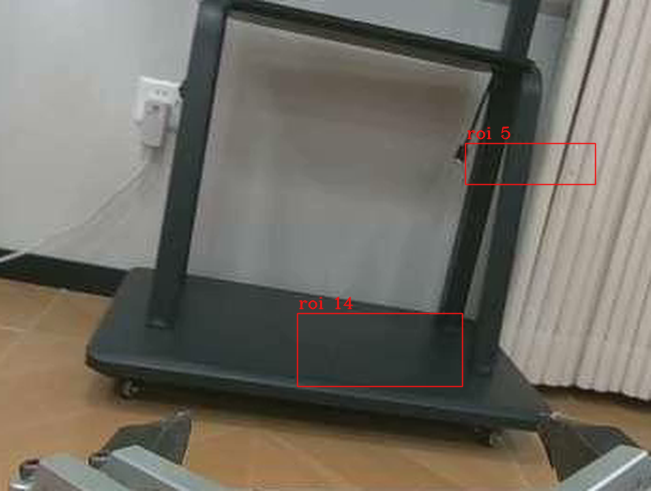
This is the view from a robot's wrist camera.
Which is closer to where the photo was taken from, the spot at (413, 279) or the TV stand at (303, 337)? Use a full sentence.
In the depth comparison of the spot at (413, 279) and the TV stand at (303, 337), the closer one is the TV stand at (303, 337).
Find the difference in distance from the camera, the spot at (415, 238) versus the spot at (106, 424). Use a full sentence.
Relative to the camera, the spot at (415, 238) is deeper than the spot at (106, 424) by 48 cm.
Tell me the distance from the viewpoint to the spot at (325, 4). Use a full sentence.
The distance from the camera to the spot at (325, 4) is 134 cm.
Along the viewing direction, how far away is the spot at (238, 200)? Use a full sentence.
Looking through the camera, the spot at (238, 200) is about 143 cm away.
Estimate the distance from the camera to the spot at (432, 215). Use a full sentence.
Seen from the camera, the spot at (432, 215) lies at a depth of 145 cm.
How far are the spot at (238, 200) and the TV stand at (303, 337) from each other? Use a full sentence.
A straight line from the spot at (238, 200) to the TV stand at (303, 337) would be 35 cm long.
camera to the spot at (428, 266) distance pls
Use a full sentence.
In this image, the depth of the spot at (428, 266) is roughly 148 cm.
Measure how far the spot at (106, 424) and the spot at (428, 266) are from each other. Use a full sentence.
Measured point to point, the spot at (106, 424) and the spot at (428, 266) are 73 cm apart.
